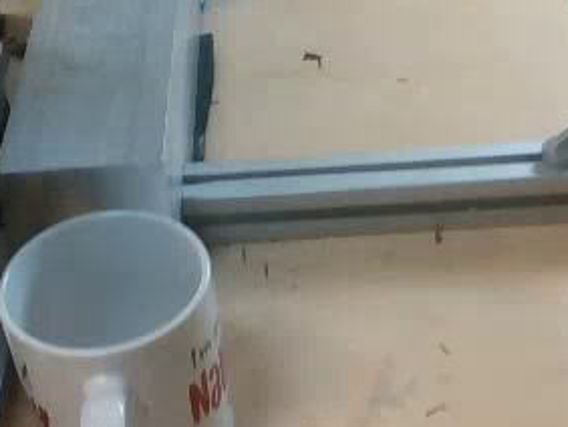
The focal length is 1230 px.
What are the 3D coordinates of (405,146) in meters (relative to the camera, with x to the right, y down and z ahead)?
(0.065, -0.036, 0.667)

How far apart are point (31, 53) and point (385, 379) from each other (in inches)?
9.55

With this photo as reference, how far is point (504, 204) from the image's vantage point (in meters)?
0.606

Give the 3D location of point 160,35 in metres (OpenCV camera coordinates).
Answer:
(-0.062, -0.089, 0.622)

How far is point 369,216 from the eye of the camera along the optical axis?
1.992 ft

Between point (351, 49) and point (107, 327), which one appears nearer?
point (107, 327)

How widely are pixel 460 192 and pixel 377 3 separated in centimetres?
22.9

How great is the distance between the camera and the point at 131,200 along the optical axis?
0.547 metres

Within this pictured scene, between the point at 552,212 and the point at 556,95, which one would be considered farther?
the point at 556,95

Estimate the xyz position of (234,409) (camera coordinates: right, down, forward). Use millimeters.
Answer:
(-21, 85, 528)

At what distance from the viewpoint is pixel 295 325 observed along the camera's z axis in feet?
1.857

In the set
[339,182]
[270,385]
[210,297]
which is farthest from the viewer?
[339,182]

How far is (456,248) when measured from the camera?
1.973 feet

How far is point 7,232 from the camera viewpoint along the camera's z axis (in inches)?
21.80

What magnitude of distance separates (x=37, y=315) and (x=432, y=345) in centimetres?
18.0

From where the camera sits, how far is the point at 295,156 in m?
0.667

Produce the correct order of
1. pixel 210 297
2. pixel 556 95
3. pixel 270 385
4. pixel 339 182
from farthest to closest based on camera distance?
pixel 556 95 > pixel 339 182 > pixel 270 385 > pixel 210 297

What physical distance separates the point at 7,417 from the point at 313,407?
0.135 meters

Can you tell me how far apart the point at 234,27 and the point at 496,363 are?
1.063 feet

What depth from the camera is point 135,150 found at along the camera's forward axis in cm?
54.5

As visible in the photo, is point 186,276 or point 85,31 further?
point 85,31

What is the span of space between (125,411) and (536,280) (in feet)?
0.765

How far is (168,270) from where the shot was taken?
0.486 metres
